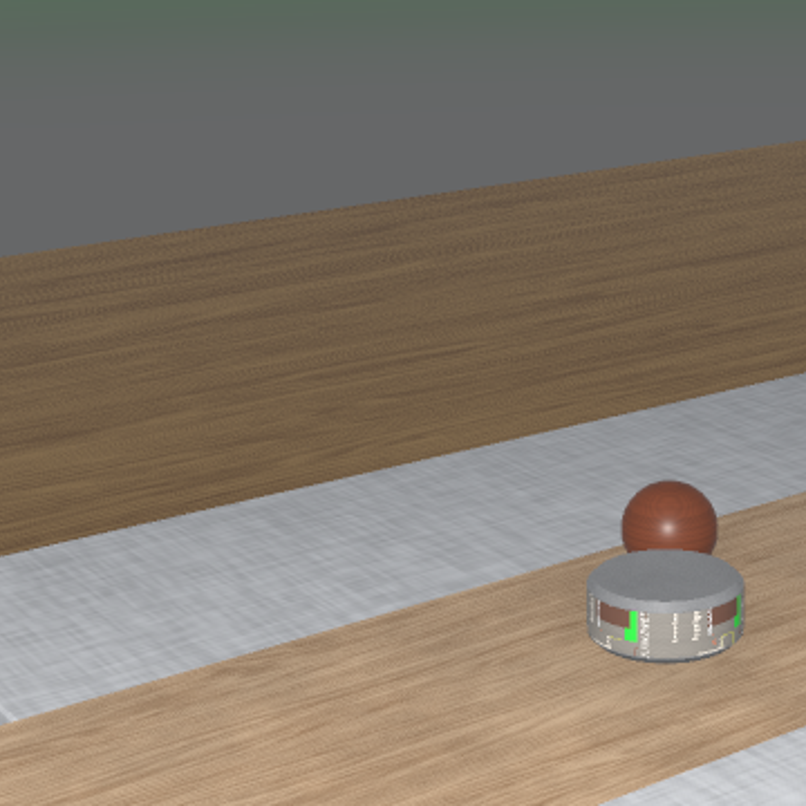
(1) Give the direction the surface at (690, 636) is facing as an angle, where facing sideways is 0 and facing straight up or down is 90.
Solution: 0°.
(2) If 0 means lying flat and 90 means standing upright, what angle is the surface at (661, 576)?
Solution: 0°.
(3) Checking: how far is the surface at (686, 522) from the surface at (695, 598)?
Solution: 100 millimeters.
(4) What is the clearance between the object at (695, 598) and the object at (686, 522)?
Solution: 18 millimeters.
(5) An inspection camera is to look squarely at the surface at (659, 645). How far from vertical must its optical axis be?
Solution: 90°.
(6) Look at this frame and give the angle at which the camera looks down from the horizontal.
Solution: 17°.
